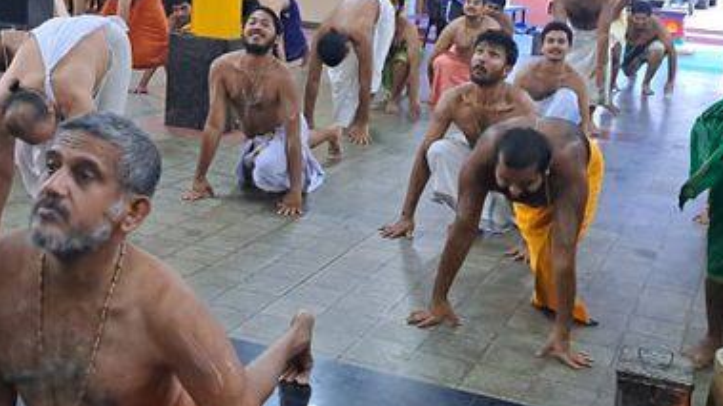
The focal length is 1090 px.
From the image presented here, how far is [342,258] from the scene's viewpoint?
5585 millimetres

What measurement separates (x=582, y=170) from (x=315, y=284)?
142 cm

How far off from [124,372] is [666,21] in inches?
626

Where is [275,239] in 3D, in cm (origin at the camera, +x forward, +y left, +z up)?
(581, 46, -19)

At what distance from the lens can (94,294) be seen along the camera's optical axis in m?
2.27

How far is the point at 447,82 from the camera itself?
8.45 meters

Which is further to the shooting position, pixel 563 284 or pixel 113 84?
pixel 113 84

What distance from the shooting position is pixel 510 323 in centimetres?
486

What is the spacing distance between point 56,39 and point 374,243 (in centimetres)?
197

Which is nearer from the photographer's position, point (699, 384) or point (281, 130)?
point (699, 384)

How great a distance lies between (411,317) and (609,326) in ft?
2.98

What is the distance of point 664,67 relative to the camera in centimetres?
1456

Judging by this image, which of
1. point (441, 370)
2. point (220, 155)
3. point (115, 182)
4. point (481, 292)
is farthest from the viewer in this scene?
point (220, 155)

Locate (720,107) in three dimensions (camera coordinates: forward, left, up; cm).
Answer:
(430, -139, 37)

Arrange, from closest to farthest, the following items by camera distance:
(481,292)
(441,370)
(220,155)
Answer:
(441,370), (481,292), (220,155)

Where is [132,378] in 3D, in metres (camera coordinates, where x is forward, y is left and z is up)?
(2.30, 0.48, -0.37)

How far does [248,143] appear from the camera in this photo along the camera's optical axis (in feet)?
22.4

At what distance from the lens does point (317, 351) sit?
4.34 metres

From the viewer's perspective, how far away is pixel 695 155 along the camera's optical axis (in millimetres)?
4423

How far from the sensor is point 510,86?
230 inches

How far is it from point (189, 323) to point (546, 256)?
114 inches

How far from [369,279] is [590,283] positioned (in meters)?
1.13

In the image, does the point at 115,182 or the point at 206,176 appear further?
the point at 206,176
